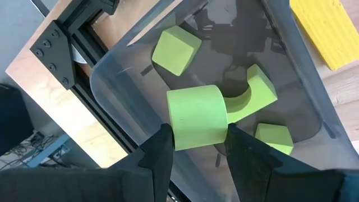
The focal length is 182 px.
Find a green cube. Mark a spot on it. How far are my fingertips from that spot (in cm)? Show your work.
Where the fingertips would meet: pixel (197, 134), depth ≈ 11.0 cm
Green cube: pixel (175, 50), depth ≈ 15.0 cm
Forward = object depth − fingertip depth = 15.0 − 11.0 = 4.0 cm
Right of the fingertips ≈ -1.5 cm
Down from the fingertips ≈ -6.2 cm
Straight-line distance = √(forward² + right² + down²) = √(4.0² + (-1.5)² + (-6.2)²) = 7.5 cm
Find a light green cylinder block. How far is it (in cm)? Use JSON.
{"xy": [196, 117], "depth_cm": 9.5}
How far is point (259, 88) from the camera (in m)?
0.15
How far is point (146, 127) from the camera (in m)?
0.21
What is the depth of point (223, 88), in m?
0.19
